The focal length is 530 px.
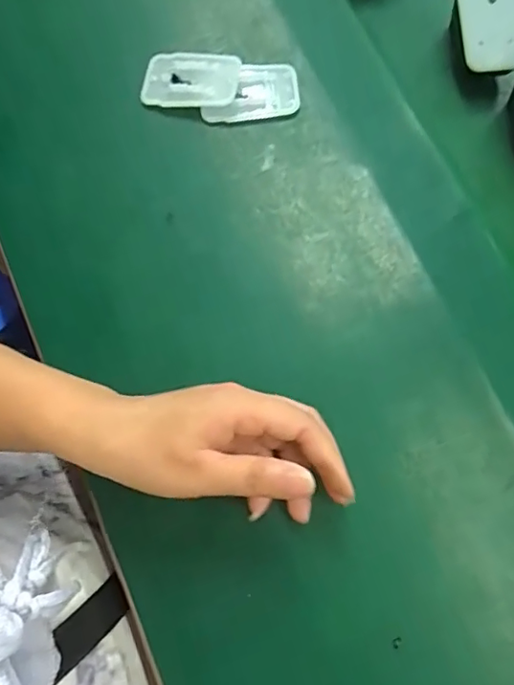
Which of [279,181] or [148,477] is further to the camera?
[279,181]

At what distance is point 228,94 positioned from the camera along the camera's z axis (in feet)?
1.24

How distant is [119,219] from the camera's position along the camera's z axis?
1.207 feet

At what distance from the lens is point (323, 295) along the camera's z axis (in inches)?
13.75

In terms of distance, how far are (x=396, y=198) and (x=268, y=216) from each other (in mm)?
87

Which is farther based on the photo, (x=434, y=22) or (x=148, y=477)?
(x=434, y=22)

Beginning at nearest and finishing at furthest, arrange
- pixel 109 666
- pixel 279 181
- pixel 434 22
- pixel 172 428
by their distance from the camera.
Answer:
pixel 172 428 < pixel 109 666 < pixel 279 181 < pixel 434 22

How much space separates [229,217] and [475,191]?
172mm

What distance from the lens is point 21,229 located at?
14.26 inches

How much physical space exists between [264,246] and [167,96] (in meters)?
0.13

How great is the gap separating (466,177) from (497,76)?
0.08 meters

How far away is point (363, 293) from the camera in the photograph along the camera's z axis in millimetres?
347

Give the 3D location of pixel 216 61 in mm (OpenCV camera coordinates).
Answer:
(-28, -198, 388)

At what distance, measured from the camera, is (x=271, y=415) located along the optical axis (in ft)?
0.86

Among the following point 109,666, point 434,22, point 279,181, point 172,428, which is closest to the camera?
point 172,428

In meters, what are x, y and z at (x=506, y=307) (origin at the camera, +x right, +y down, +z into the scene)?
(0.159, -0.022, 0.333)

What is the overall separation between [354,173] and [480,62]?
116 millimetres

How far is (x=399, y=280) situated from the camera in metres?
0.35

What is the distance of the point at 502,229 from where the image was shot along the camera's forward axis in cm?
35.6

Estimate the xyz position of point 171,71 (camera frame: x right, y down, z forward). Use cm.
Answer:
(-6.1, -19.4, 39.6)

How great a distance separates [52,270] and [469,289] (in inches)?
10.82

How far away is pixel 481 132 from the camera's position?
0.39 metres

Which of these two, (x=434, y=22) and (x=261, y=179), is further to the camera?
(x=434, y=22)
